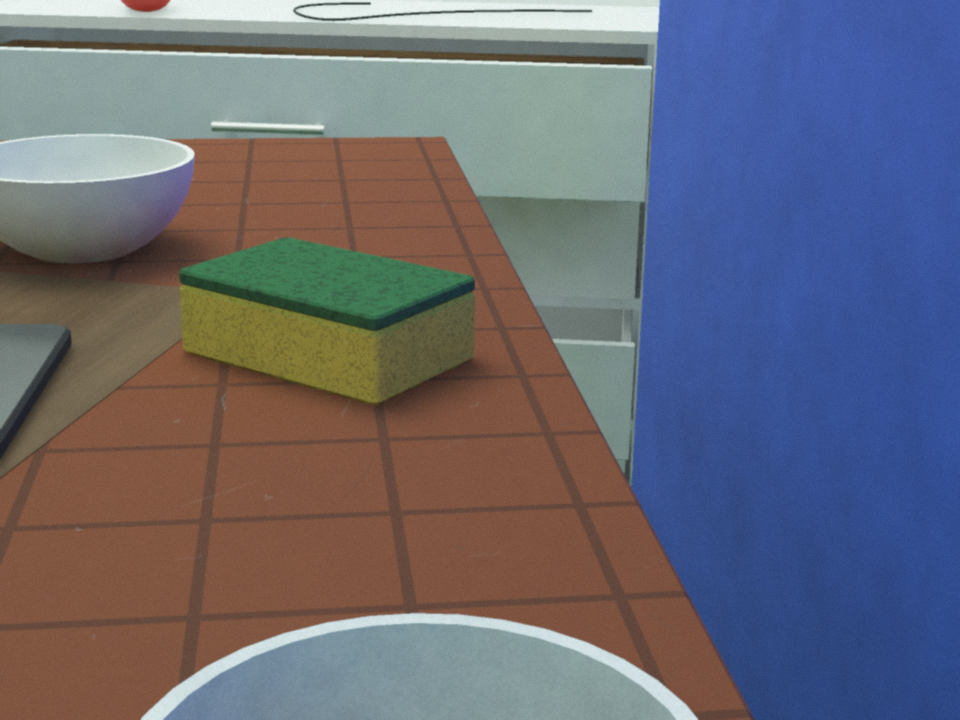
Can you estimate how far the sponge @ <329, 317> is from the spot at pixel <82, 465>?
[A] 0.171 metres [B] 0.069 metres [C] 0.108 metres [D] 0.269 metres

[C] 0.108 metres

What's the range from the camera to the sponge @ <329, 317>?
[A] 0.535 metres [B] 0.265 metres

[A] 0.535 metres

Give the depth of the bowl @ <89, 205> relative to the camera.
[A] 0.671 metres [B] 0.954 metres

[A] 0.671 metres

The spot at pixel <99, 207> farther than the spot at pixel <92, 679> by?
[A] 0.314 metres [B] 0.160 metres

[A] 0.314 metres

quick check: the spot at pixel <465, 608> or the spot at pixel <104, 257> closer to cam?
[A] the spot at pixel <104, 257> [B] the spot at pixel <465, 608>

[B] the spot at pixel <465, 608>

